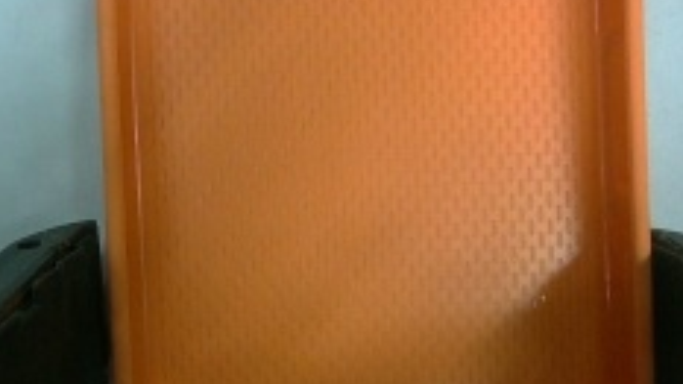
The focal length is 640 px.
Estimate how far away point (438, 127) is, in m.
0.089
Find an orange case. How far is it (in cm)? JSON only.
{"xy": [373, 74], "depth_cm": 8.9}
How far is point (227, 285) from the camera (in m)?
0.089
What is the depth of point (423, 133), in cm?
8.9
